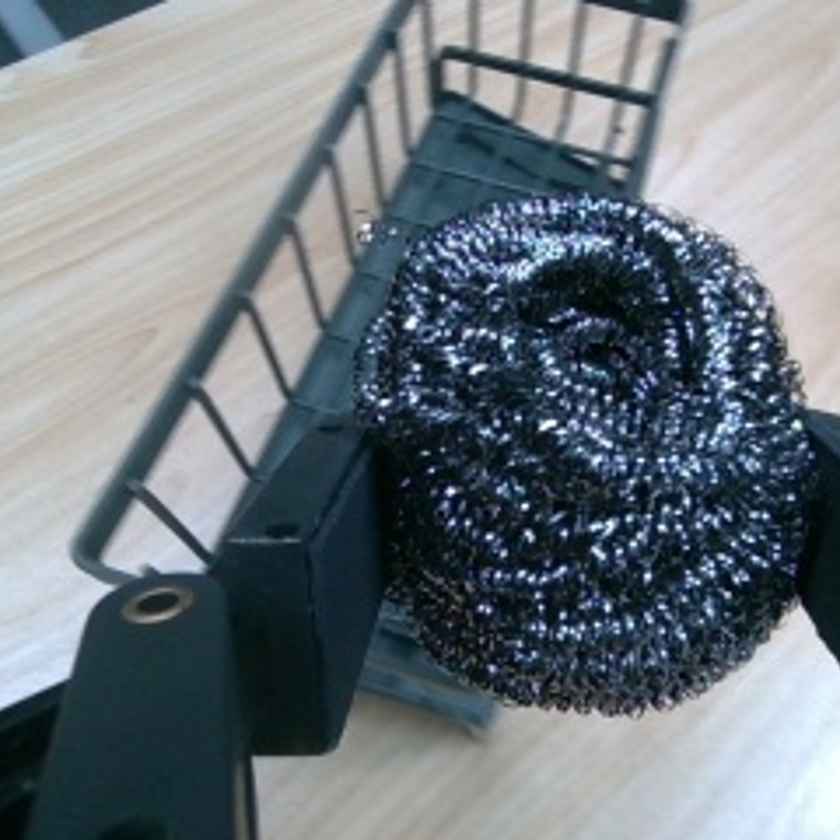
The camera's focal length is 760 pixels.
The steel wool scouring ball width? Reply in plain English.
To grasp the steel wool scouring ball, the gripper must open about 0.047 m.
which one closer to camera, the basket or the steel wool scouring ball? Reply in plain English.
In the depth comparison of the basket and the steel wool scouring ball, the closer one is the steel wool scouring ball.
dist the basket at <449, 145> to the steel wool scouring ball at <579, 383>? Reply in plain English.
Going straight from the basket at <449, 145> to the steel wool scouring ball at <579, 383> covers 0.231 m.
